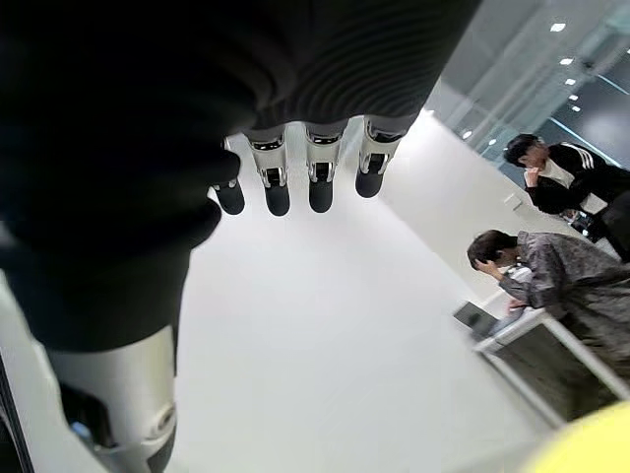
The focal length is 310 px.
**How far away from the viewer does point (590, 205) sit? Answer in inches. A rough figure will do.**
63 in.

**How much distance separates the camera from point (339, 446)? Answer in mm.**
1028 mm.

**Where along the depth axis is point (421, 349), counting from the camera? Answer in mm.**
1519 mm.

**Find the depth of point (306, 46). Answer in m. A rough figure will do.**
0.05 m.

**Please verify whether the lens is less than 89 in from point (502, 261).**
Yep.

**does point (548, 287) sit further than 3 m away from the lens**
Nope.

